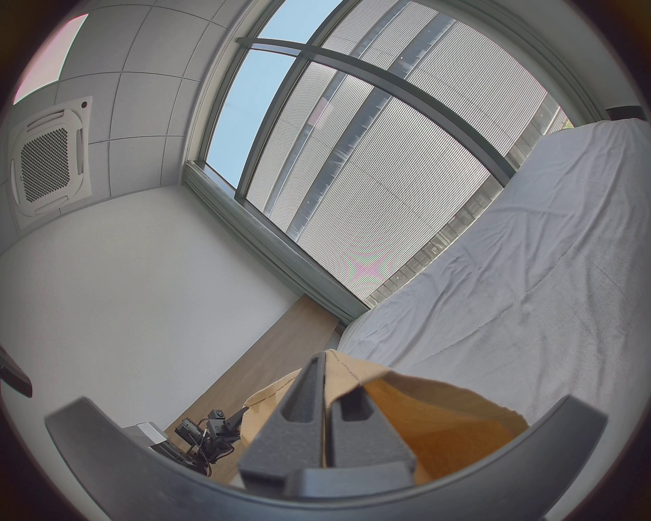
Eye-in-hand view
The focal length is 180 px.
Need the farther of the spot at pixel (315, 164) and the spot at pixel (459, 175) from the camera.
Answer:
Checking the spot at pixel (315, 164) against the spot at pixel (459, 175), the farther from the camera turns out to be the spot at pixel (315, 164).
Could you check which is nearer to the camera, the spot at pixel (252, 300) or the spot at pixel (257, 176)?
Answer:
In the comparison between the spot at pixel (252, 300) and the spot at pixel (257, 176), the closer to the camera is the spot at pixel (252, 300).
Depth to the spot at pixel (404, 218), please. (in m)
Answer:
In camera coordinates, the spot at pixel (404, 218) has a depth of 1.10 metres.
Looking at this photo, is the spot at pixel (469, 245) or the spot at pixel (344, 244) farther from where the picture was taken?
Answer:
Of the spot at pixel (469, 245) and the spot at pixel (344, 244), the camera is farther from the spot at pixel (344, 244).
